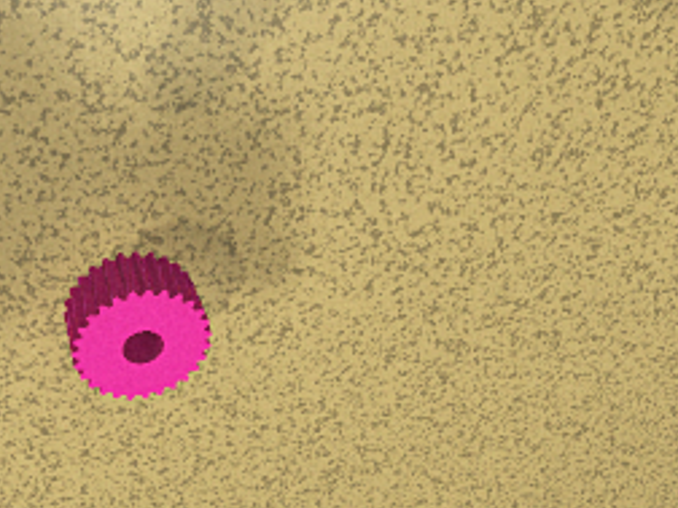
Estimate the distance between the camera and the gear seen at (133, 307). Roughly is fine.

Close to 7 inches.

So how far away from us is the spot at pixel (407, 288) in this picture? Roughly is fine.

Somewhere near 9 inches.

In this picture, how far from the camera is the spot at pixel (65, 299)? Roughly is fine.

8 inches or so.

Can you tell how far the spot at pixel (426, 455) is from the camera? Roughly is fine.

Its depth is about 11 inches.

